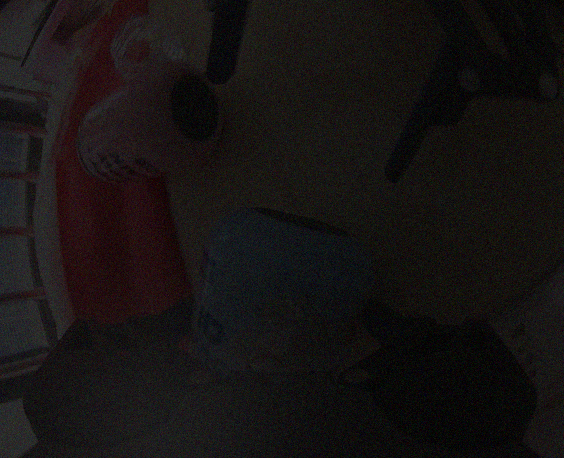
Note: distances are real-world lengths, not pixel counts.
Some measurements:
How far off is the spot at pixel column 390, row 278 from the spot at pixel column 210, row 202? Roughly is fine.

0.16 metres

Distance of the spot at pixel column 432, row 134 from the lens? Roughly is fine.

0.14 metres

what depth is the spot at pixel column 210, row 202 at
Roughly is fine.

0.23 metres

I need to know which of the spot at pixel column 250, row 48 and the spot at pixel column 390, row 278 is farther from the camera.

the spot at pixel column 250, row 48

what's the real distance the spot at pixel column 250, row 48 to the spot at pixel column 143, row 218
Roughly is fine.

0.21 metres

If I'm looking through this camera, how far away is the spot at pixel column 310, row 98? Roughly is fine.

0.18 metres

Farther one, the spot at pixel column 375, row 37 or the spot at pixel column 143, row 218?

the spot at pixel column 143, row 218

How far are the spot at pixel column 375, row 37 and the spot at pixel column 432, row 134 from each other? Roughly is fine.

0.09 metres

